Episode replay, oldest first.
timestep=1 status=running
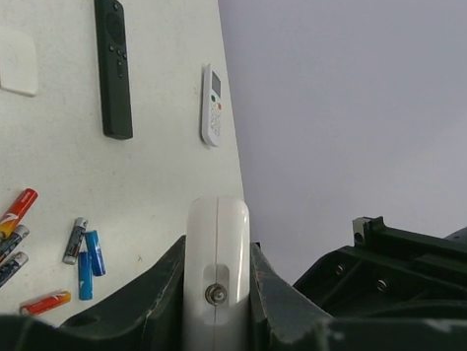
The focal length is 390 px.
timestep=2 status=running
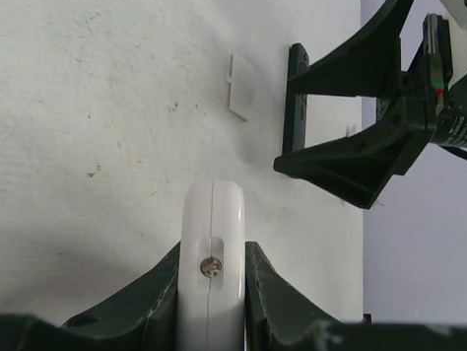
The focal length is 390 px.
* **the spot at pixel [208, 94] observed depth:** 0.291 m
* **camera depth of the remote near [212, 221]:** 0.098 m
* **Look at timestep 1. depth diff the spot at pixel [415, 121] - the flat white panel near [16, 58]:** 0.436 m
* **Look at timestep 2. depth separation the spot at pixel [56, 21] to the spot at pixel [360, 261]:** 0.577 m
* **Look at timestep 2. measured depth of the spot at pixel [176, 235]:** 0.248 m
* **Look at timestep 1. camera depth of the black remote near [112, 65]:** 0.409 m
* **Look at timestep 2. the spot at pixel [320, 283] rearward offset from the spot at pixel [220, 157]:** 0.220 m
